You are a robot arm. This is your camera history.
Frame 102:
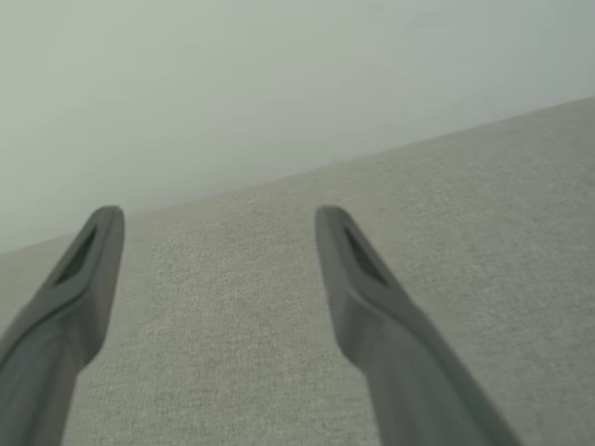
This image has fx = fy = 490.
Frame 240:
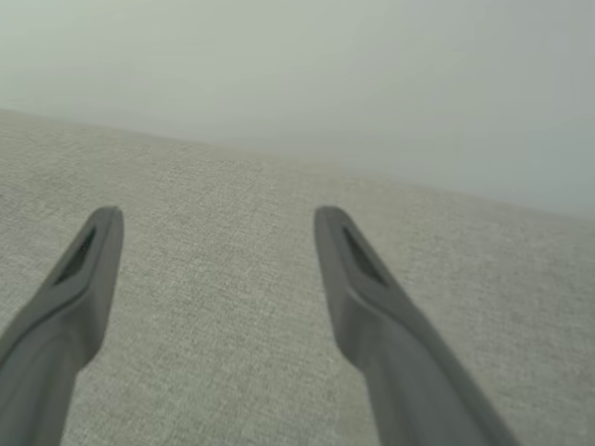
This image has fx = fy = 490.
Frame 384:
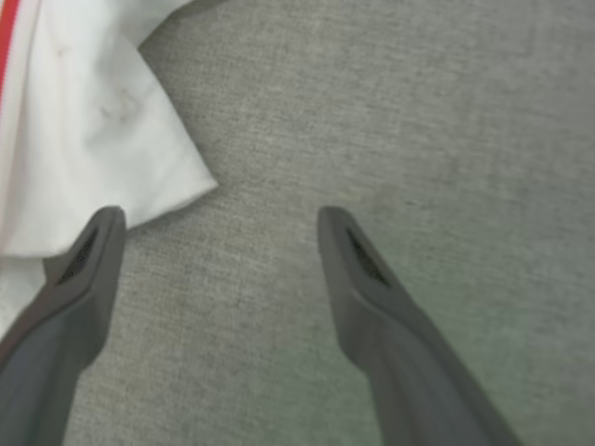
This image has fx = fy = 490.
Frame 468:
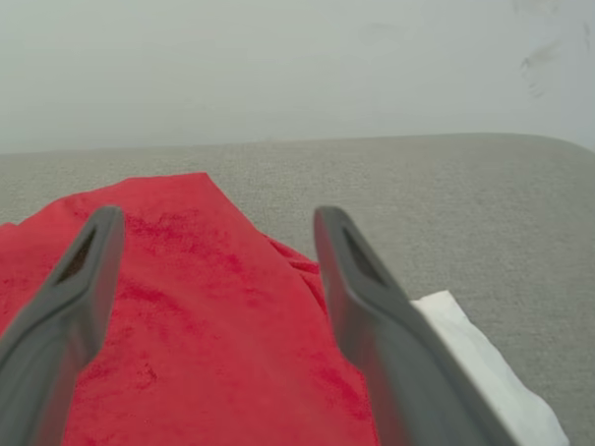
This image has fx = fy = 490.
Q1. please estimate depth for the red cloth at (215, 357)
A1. 22.3 cm

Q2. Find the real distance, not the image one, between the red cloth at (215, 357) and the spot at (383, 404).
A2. 15.8 cm

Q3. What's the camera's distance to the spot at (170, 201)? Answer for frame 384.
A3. 11.6 cm

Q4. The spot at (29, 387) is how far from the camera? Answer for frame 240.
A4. 6.3 cm

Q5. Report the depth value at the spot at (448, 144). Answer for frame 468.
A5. 51.3 cm

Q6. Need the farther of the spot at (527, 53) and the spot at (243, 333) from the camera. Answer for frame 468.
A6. the spot at (527, 53)

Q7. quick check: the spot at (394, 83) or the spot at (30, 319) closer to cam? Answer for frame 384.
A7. the spot at (30, 319)

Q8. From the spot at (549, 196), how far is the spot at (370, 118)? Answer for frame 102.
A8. 32.5 cm

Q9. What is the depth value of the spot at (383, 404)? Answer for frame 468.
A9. 7.8 cm

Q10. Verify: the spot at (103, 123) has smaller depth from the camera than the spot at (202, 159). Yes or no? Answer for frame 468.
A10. no

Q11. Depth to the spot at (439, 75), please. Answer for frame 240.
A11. 45.9 cm

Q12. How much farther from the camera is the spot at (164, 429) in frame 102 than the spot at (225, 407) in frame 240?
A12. 8.7 cm

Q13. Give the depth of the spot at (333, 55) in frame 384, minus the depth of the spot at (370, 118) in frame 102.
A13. -51.5 cm

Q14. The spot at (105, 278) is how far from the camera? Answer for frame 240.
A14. 8.7 cm

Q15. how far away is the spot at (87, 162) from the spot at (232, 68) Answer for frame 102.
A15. 25.9 cm

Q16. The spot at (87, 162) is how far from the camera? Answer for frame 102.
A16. 66.5 cm

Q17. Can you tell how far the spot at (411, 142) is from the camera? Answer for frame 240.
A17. 50.5 cm

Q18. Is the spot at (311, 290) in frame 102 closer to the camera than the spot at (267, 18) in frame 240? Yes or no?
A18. yes

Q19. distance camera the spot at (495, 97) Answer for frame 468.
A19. 69.9 cm

